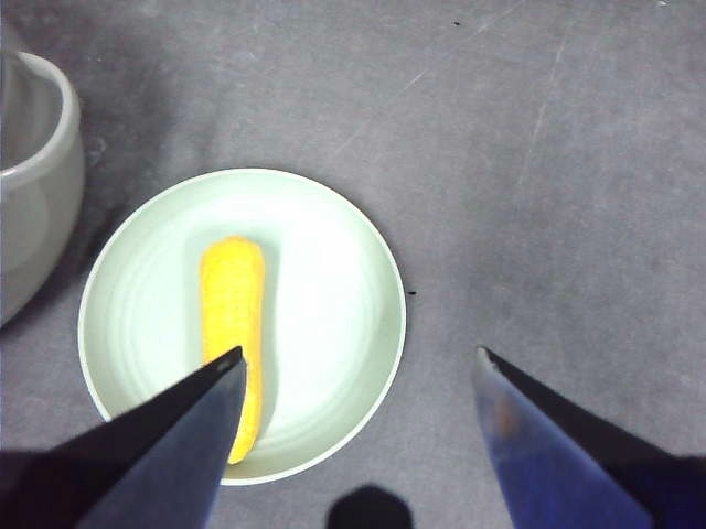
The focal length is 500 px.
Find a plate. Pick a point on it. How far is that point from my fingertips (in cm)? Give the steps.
Where the fingertips would meet: at (361, 358), depth ~ 13.4 cm
Plate: at (353, 299), depth ~ 34.7 cm
Forward = object depth - fingertip depth = 34.7 - 13.4 = 21.3 cm
Right of the fingertips ~ -0.6 cm
Down from the fingertips ~ 0.0 cm
Total distance = sqrt(forward**2 + right**2 + down**2) = sqrt(21.3**2 + (-0.6)**2 + 0.0**2) = 21.3 cm
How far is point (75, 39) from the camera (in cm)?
39.3
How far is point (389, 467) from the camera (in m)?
0.323
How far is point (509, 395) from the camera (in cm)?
10.7
